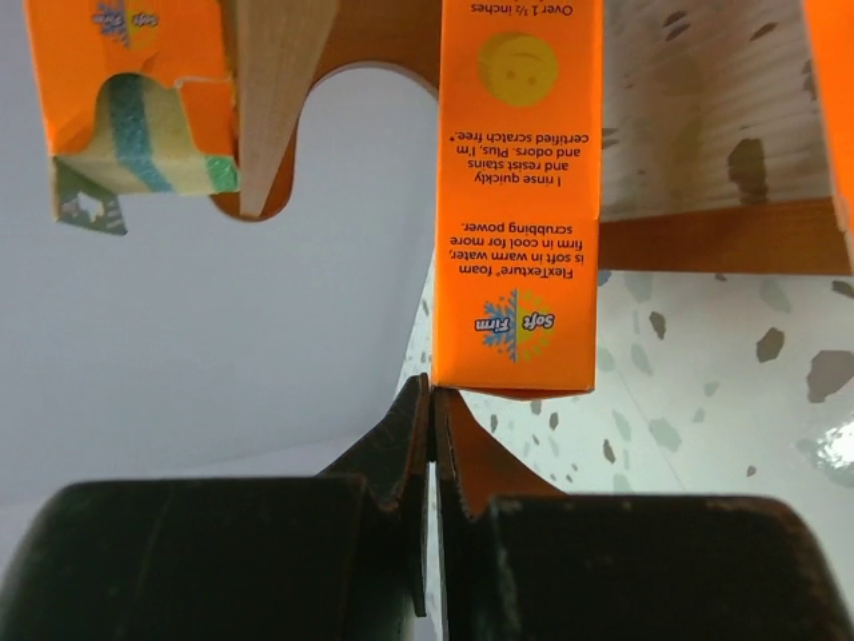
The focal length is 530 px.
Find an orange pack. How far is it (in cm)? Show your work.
Position in the image: (521, 92)
Edge pixels: (438, 195), (598, 199)
Apparent span = sqrt((598 - 438)^2 + (199 - 195)^2) = 160 px
Real span: about 3.8 cm
Depth = focal length * real span / apparent span = 530 * 3.8 / 160 = 12.6 cm
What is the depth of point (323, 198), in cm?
41.6
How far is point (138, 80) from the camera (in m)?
0.139
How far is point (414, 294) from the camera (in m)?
0.566
